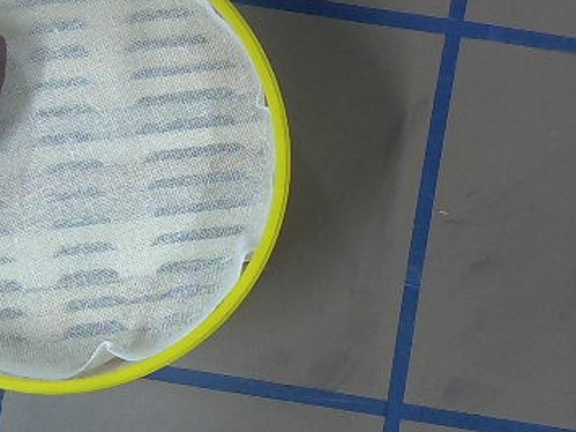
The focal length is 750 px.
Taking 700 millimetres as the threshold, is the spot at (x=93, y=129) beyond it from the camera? no
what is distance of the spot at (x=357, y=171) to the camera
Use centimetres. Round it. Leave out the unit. 46
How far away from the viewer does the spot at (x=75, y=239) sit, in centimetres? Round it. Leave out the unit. 42
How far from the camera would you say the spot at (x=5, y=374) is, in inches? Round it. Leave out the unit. 14
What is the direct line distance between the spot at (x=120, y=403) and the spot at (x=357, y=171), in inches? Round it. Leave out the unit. 8
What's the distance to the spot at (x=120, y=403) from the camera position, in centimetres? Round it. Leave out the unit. 46
